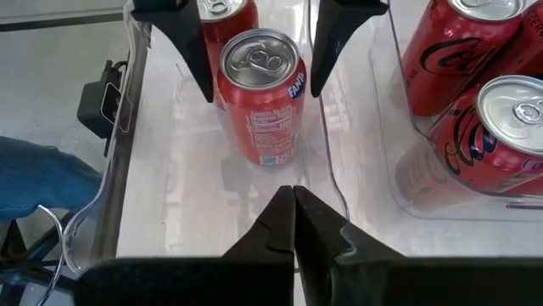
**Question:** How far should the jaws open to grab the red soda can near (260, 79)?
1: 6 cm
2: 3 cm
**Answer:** 1

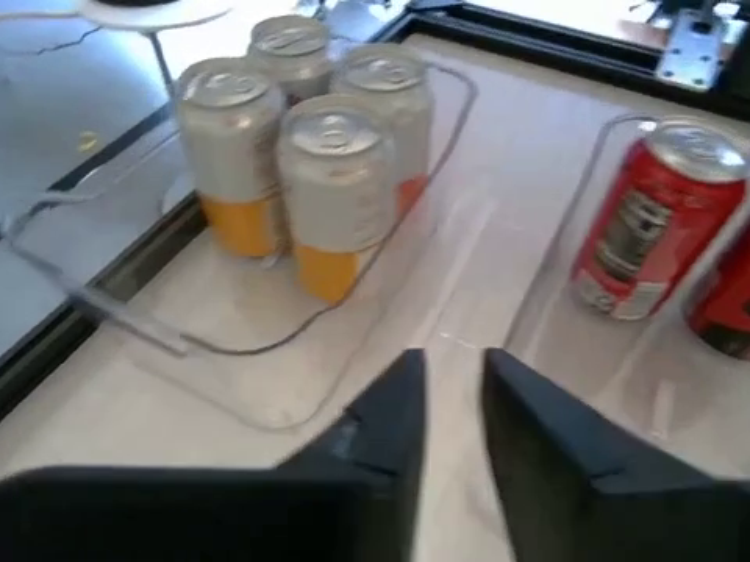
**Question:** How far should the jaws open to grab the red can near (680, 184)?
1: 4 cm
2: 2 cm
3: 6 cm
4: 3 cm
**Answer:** 3

